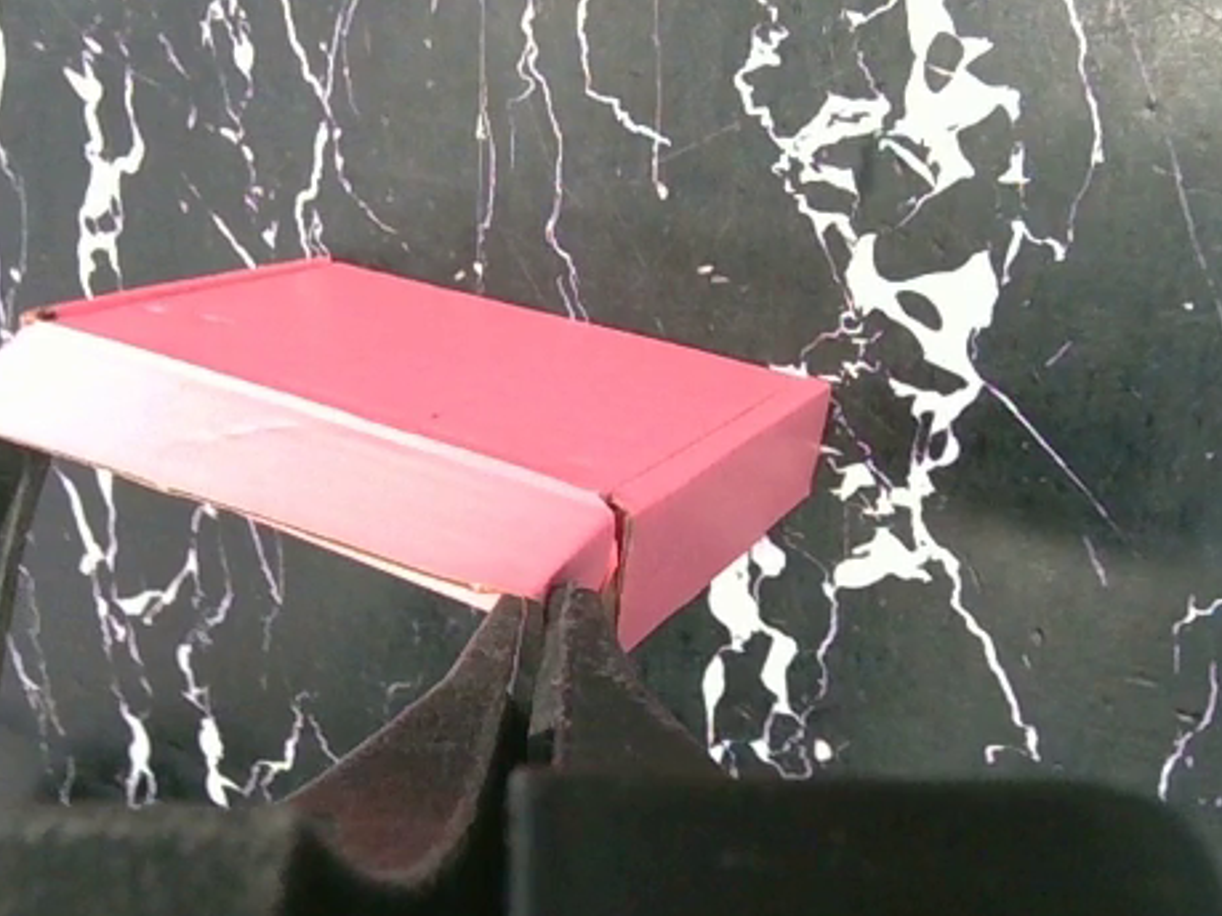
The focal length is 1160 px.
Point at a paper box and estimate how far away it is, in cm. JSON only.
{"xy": [515, 451], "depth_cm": 17.2}
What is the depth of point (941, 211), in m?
0.20
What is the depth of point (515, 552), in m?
0.16
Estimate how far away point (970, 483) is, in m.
0.21
